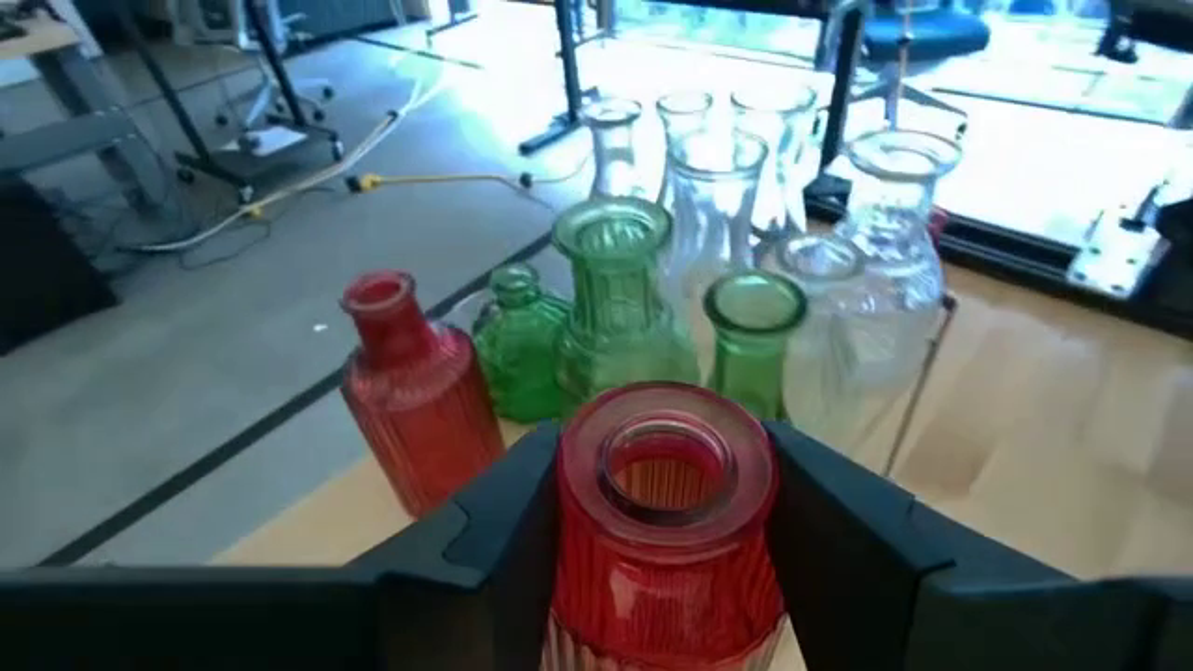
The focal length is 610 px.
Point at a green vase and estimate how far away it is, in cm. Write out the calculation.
Position in the image: (524, 317)
Opposite edges: (512, 417), (526, 265)
Size in pixels = √((526 - 512)² + (417 - 265)²) = 153 px
Physical size ≈ 8.5 cm
Depth = focal length × physical size / size in pixels = 610 × 8.5 / 153 = 33.9 cm
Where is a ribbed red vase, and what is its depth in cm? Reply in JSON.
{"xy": [668, 599], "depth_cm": 8.6}
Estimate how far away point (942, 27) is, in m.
2.42
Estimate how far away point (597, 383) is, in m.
0.27
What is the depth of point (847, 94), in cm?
215.2
